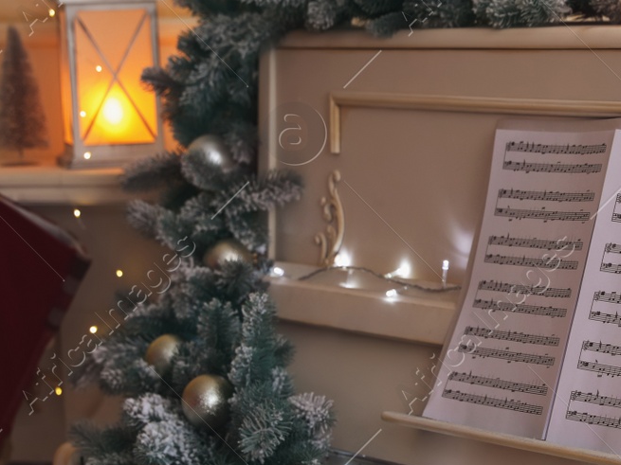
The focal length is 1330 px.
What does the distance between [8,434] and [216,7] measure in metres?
0.96

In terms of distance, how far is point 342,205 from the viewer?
1989mm

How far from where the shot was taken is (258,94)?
6.99ft

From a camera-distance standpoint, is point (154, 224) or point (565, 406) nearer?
point (565, 406)

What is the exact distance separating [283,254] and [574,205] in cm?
60

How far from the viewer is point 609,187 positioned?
1.58 meters

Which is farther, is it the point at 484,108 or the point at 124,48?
the point at 124,48

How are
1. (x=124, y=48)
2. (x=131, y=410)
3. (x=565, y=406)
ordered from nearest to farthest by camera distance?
(x=565, y=406), (x=131, y=410), (x=124, y=48)

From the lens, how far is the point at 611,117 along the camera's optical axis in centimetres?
161

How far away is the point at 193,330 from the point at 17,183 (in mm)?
634

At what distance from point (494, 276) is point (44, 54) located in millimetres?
1473

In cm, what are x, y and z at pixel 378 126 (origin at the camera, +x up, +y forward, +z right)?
(15, 193, 10)

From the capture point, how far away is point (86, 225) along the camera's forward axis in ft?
8.41

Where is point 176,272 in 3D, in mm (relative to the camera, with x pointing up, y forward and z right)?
(-61, 2056, -199)

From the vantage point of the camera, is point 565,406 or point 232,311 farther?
point 232,311

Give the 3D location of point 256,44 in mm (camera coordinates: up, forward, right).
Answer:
(284, 2069, -79)

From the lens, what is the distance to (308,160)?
2045 mm

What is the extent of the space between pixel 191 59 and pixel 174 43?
647 millimetres

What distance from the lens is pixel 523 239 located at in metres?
1.67

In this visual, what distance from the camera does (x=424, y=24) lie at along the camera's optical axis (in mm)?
1878

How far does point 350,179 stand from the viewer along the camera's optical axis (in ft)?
6.48

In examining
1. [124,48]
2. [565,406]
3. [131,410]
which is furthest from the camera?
[124,48]

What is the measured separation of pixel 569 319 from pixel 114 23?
1.30m
